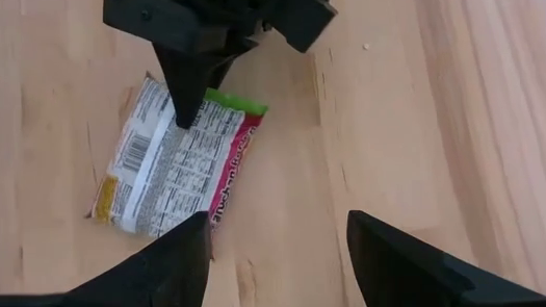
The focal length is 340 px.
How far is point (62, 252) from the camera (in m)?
0.291
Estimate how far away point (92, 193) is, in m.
0.300
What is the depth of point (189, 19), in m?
0.167
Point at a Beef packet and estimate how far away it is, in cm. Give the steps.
Location: (174, 167)
Opposite edges: (120, 138), (232, 184)
Size in the image = √((232 − 120)² + (184 − 138)²) = 121 px
Actual size ≈ 9.8 cm
Depth = focal length × actual size / size in the image = 340 × 9.8 / 121 = 27.5 cm
